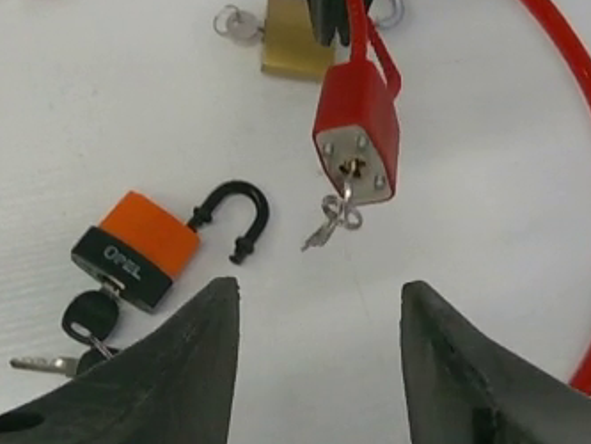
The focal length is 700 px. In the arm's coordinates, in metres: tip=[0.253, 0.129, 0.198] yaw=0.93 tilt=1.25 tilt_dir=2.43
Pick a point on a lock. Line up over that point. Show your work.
Lock: at (135, 253)
Where the gripper would land: (233, 396)
Error right in the picture ≈ -0.049 m
Error up in the picture ≈ 0.059 m
Picture right, in the arm's axes = (cos(yaw), sin(yaw)) = (cos(0.93), sin(0.93)) = (0.598, 0.802)
Picture up, in the arm's axes = (-sin(yaw), cos(yaw)) = (-0.802, 0.598)
Move = error right × picture right + error up × picture up = -0.049 × (0.598, 0.802) + 0.059 × (-0.802, 0.598) = (-0.077, -0.004) m
New position = tip + move = (0.253, 0.129) + (-0.077, -0.004) = (0.176, 0.125) m
Length of the move = √((-0.077)² + (-0.004)²) = 0.077 m
Lined up to begin with (within 0.02 m)? 0.077 ≥ 0.02, so no
